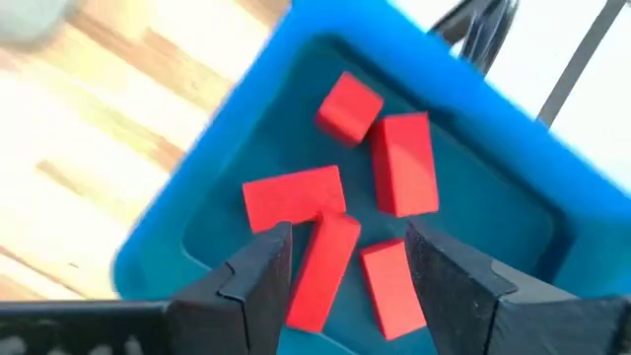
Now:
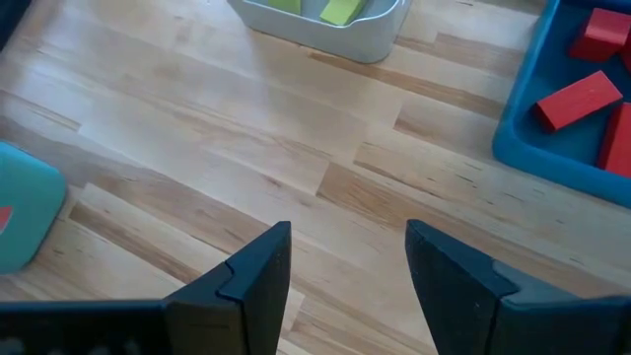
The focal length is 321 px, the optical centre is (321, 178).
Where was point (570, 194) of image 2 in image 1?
hidden
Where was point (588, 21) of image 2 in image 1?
[329, 93]
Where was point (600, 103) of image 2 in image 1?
[317, 210]
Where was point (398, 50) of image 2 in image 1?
[73, 38]
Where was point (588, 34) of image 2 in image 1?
[322, 113]
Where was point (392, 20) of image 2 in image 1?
out of view
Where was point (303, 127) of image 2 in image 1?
out of view
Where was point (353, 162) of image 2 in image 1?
out of view
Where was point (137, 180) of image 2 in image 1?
out of view
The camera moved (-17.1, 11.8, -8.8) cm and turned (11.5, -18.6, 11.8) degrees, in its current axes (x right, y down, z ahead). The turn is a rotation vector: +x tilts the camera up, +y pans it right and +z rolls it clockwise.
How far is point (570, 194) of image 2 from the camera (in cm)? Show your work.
In image 1: hidden, so can't triangulate
Estimated depth ≈ 28.1 cm
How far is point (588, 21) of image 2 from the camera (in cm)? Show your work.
In image 1: (329, 93)
Lens distortion: small
With the camera's turn undone = (329, 93) rotated by (-11.5, 18.6, -11.8) degrees = (424, 146)
Disparity in x = 424 - 588 = -164 px
Pixels from centre = 424 - 321 = 103 px
Depth = (focal length * move right - pixels from centre * move ahead) / disparity = (321 * (-17.1) - 103 * (-8.8)) / (-164) = (-5489.1 - (-906.4)) / (-164) = -4582.7 / (-164) = 27.9 cm
